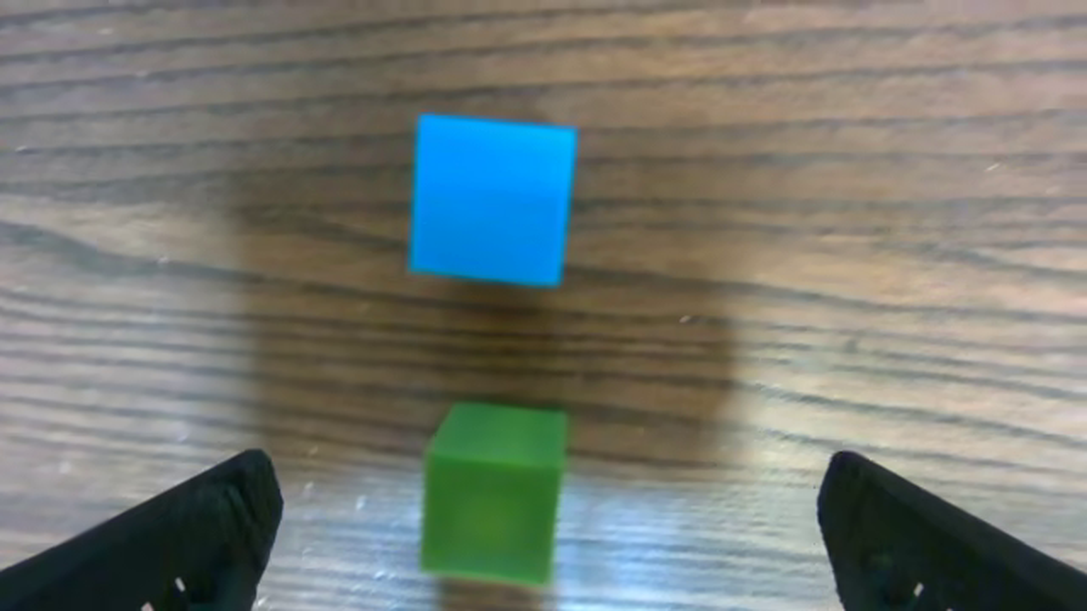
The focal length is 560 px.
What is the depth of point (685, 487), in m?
0.129
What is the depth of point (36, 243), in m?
0.124
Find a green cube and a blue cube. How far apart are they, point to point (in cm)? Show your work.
Green cube: at (496, 452), depth ≈ 10.6 cm
Blue cube: at (493, 163), depth ≈ 9.3 cm
Offset across the image ≈ 5.1 cm
Depth offset = 10.6 - 9.3 = 1.3 cm
Total distance = sqrt(offset across the image^2 + depth offset^2) = sqrt(5.1^2 + 1.3^2) = 5.3 cm
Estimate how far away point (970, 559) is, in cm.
6.6
